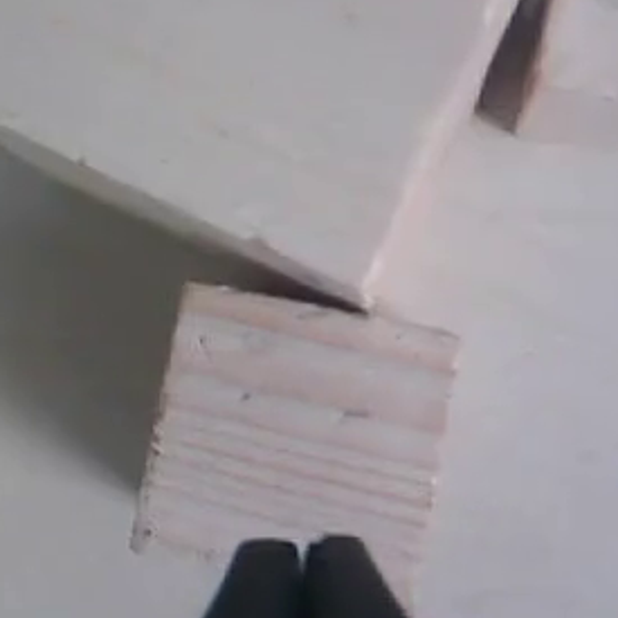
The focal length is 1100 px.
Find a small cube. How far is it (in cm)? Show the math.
Position in the image: (304, 412)
Edges: (160, 414), (436, 466)
Span in pixels = sqrt((436 - 160)^2 + (466 - 414)^2) = 281 px
Actual span: about 4.9 cm
Distance from the camera = focal length * actual span / span in pixels = 1100 * 4.9 / 281 = 19.2 cm
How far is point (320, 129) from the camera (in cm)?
16.6
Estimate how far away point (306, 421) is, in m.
0.192
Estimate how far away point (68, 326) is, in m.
0.252
